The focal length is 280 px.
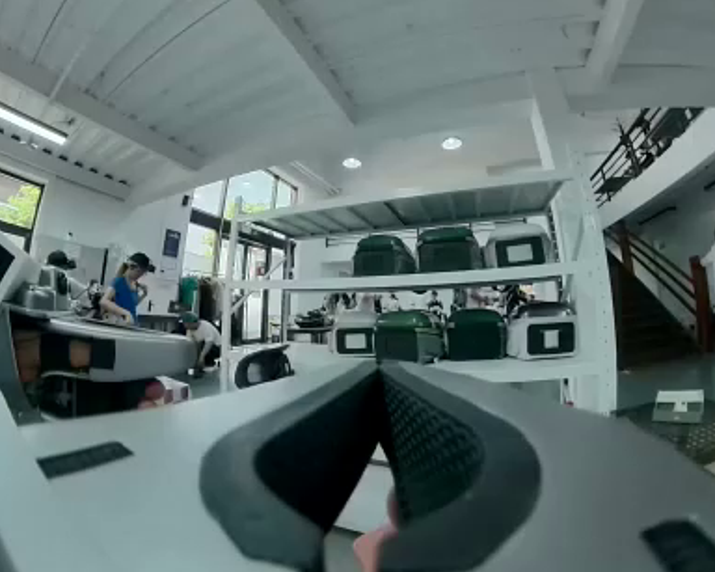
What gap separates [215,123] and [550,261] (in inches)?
112.41

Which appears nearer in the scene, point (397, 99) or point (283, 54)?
point (283, 54)

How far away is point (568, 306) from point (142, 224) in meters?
5.45

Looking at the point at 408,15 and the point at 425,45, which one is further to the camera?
the point at 425,45

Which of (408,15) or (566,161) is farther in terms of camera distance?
(566,161)

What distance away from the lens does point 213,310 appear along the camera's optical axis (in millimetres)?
4907

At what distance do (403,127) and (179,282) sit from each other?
181.78 inches

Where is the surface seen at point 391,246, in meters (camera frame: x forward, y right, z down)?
(1.483, 0.184, -0.207)

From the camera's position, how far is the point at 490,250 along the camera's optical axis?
1.29m

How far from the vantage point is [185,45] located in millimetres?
1270

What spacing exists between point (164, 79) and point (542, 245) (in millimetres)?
2767

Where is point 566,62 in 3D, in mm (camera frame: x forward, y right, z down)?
(1244, 1472, -1510)

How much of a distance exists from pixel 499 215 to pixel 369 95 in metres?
1.37

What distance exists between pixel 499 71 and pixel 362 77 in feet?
3.37

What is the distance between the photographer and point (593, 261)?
934mm

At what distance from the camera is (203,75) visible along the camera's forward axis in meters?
1.57

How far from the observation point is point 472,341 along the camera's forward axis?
4.345ft

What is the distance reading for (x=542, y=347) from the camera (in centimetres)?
114.1

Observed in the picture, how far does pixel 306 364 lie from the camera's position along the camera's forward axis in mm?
1490

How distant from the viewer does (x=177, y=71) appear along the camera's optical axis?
4.920 ft

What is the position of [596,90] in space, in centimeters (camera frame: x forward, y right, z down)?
(122.8, 166.7, -128.6)
